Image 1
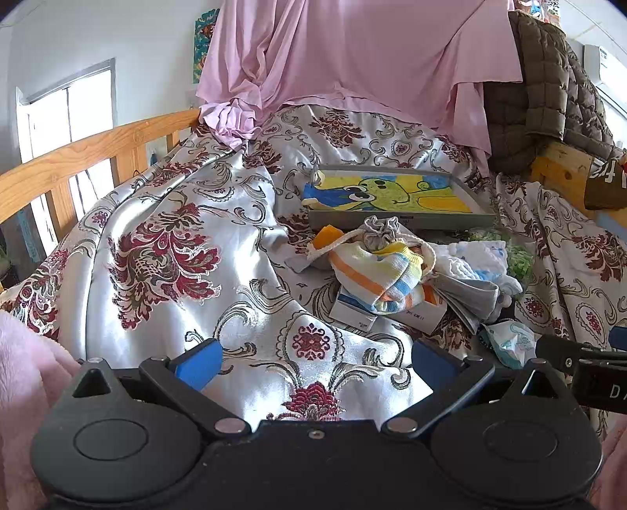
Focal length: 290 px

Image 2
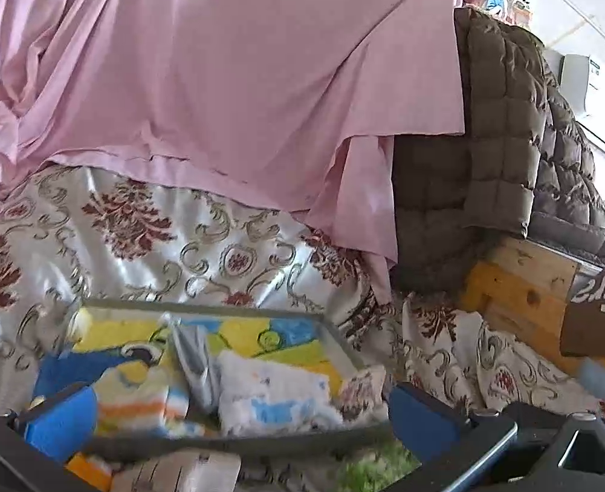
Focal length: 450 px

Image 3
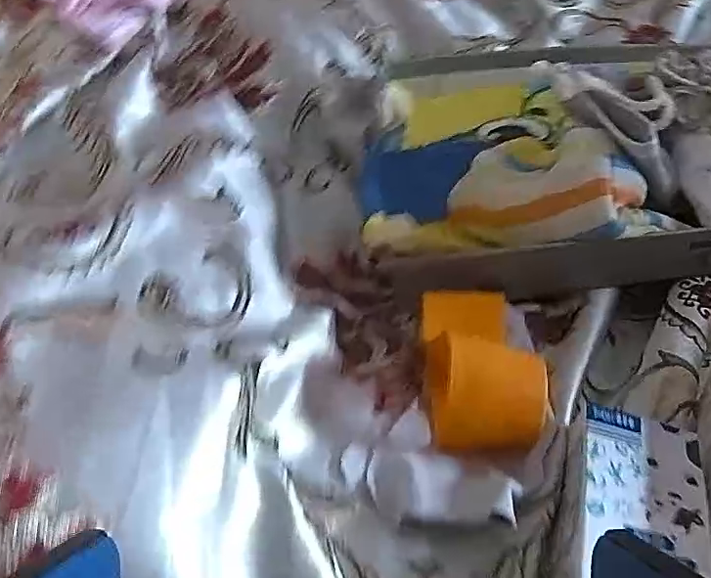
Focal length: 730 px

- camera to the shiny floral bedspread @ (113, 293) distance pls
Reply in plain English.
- Approximately 30.1 cm.
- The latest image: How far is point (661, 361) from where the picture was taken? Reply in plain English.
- I'd say 32.5 cm.
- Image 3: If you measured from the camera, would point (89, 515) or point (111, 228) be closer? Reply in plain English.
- Point (89, 515), I think.
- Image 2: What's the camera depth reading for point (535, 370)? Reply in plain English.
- Its depth is about 60.4 cm.
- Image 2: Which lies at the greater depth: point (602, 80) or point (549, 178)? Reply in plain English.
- Point (602, 80) sits farther back.
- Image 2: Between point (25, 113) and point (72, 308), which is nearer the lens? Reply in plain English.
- Point (72, 308) is closer.
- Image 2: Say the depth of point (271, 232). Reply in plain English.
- Depth: 79.1 cm.
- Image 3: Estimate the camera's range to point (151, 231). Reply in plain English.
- The depth is 34.2 cm.
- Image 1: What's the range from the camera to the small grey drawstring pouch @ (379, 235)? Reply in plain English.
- Somewhere near 33.8 cm.
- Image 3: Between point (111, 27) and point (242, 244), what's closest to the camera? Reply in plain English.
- Going with point (242, 244).
